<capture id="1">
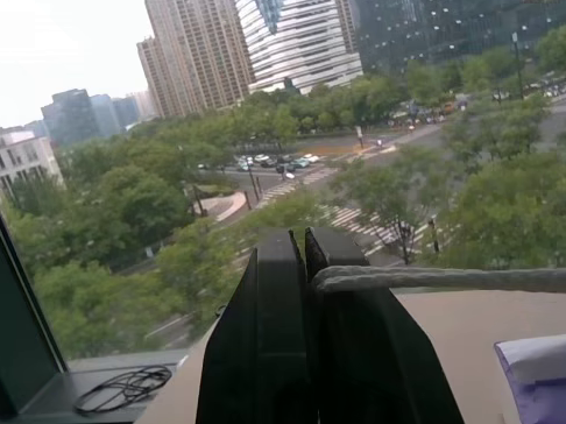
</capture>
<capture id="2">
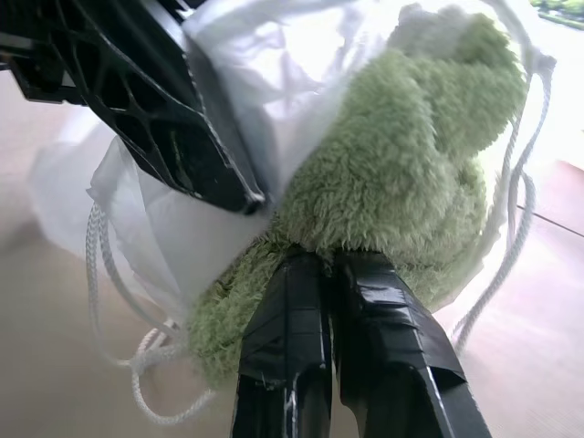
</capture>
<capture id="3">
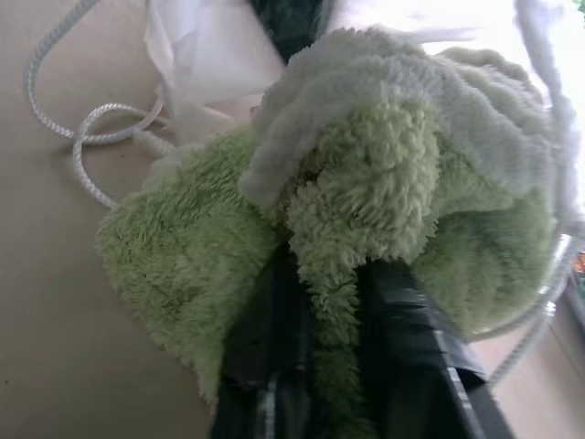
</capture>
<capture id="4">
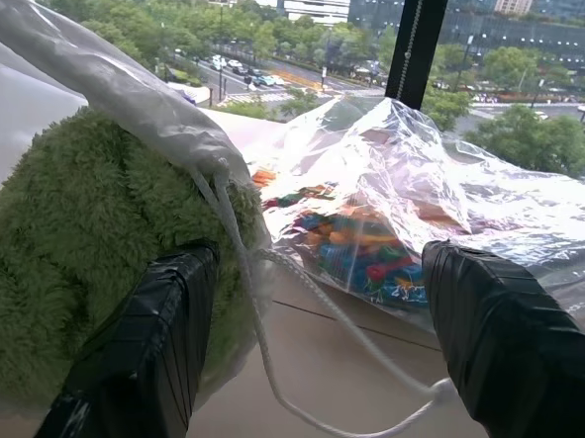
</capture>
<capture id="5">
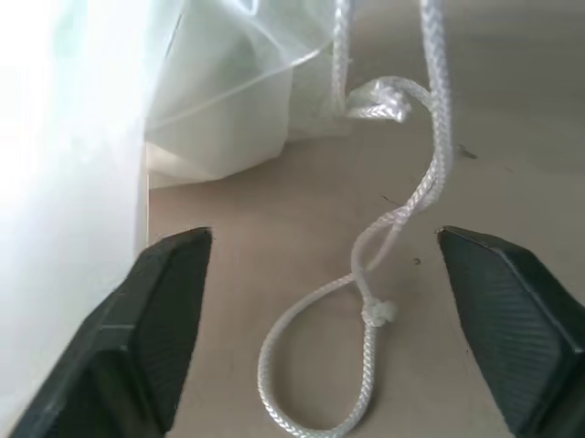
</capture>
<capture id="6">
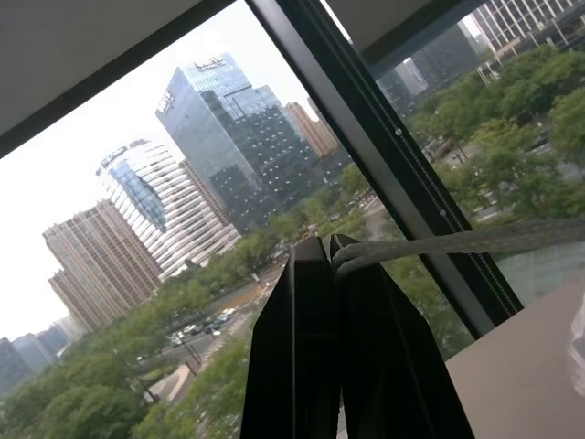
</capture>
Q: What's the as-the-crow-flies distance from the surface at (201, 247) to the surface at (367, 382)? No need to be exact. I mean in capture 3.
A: About 0.05 meters apart.
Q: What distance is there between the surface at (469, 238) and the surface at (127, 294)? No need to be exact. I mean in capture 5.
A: ~0.08 meters
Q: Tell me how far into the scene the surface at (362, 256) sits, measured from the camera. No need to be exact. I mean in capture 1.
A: It's about 0.08 meters away.
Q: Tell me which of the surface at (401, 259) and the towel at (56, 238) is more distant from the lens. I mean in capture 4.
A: The farther one is the surface at (401, 259).
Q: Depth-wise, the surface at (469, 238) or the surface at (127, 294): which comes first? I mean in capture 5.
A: The surface at (127, 294) is closer to the camera.
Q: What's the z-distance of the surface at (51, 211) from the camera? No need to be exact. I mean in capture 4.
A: About 0.10 meters from the camera.
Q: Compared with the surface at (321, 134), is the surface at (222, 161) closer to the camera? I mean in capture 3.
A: No.
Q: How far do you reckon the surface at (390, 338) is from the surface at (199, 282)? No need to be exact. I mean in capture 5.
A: roughly 0.07 meters
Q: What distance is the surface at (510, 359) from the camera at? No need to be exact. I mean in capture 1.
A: Maybe 0.24 meters.
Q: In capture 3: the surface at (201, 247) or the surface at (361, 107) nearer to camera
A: Looks like the surface at (361, 107).
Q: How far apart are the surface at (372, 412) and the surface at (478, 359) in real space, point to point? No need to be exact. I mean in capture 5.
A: I'd say 0.04 meters.
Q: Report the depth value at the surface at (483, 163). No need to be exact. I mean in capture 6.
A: Maybe 0.90 meters.
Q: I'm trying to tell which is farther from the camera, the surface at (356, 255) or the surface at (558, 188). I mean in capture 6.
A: the surface at (558, 188)
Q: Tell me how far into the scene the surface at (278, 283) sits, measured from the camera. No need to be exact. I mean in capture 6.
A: About 0.07 meters.
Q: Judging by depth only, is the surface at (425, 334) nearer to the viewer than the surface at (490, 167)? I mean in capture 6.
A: Yes.
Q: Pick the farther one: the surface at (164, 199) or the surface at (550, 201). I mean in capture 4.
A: I think the surface at (550, 201).
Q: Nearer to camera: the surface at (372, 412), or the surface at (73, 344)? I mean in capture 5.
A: The surface at (73, 344) is closer to the camera.
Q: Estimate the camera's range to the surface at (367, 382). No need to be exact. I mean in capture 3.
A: It's 0.06 meters away.
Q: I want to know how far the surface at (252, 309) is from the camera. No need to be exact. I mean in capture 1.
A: It's about 0.07 meters away.
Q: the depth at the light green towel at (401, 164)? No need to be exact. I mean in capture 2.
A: The depth is 0.07 meters.
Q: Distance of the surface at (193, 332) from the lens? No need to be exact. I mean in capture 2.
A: Approximately 0.09 meters.
